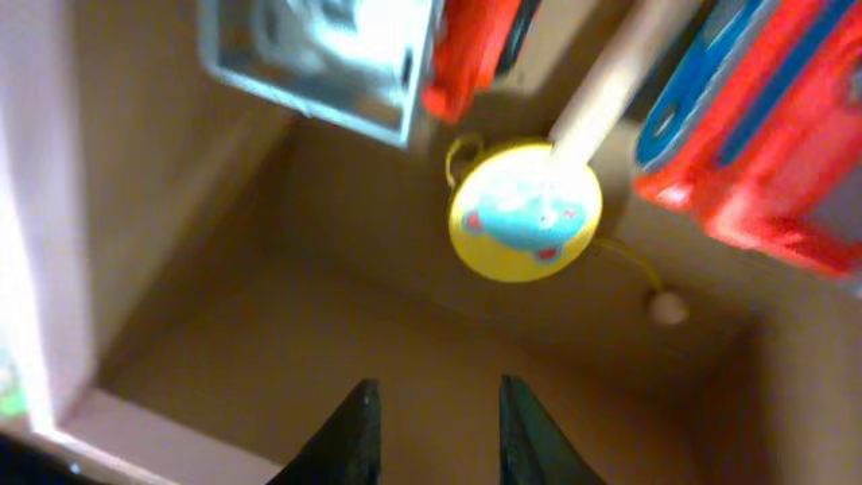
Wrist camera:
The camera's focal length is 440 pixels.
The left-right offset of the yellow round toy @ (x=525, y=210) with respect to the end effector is 1.2 in right.
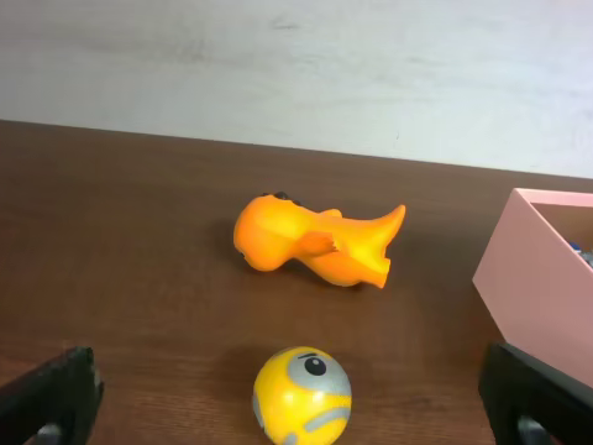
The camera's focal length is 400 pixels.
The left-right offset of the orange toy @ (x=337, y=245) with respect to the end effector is 1.4 in right.
